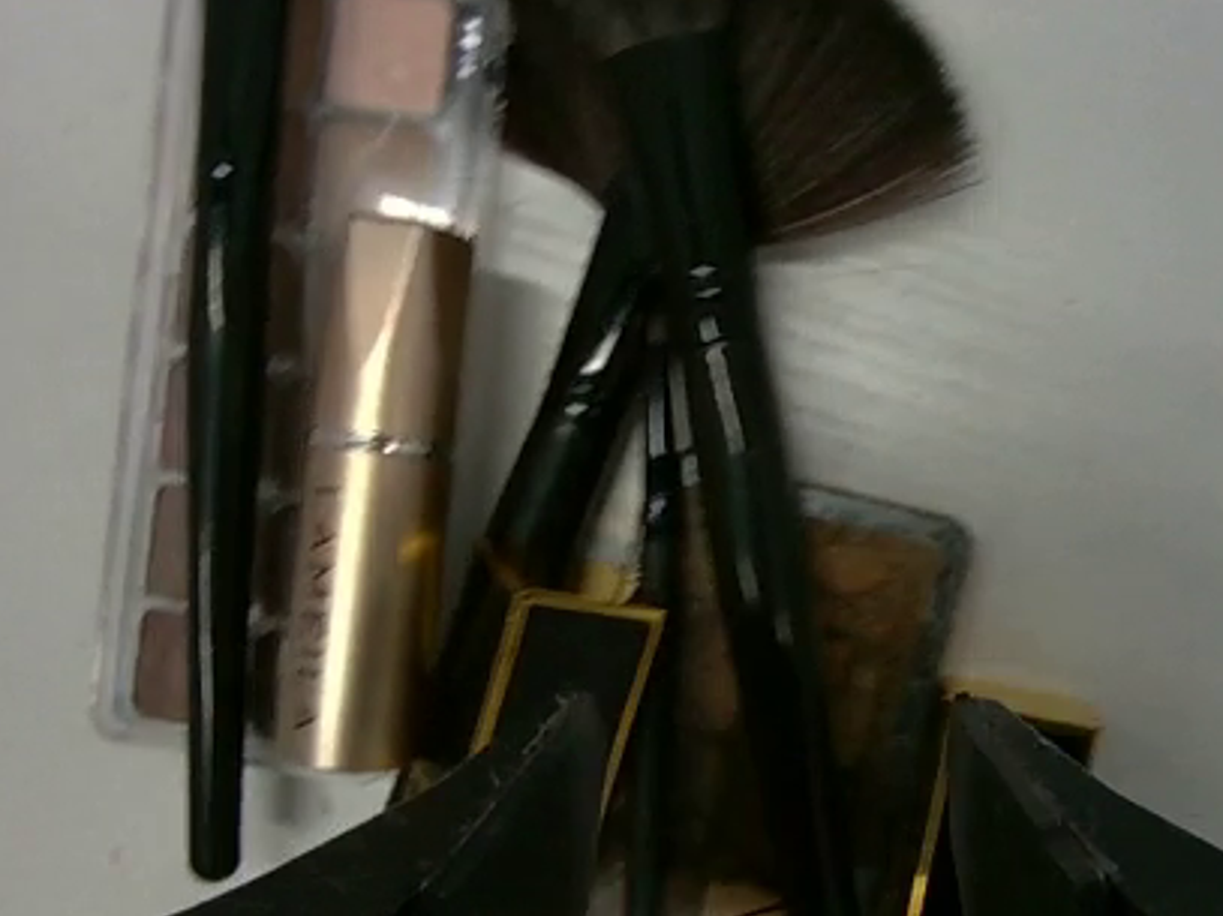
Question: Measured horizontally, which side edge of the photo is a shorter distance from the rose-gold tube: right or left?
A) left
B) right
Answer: A)

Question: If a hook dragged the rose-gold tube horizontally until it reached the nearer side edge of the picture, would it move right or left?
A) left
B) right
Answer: A)

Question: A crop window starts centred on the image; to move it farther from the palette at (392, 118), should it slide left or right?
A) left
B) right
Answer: B)

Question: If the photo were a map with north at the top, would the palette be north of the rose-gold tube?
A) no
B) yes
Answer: B)

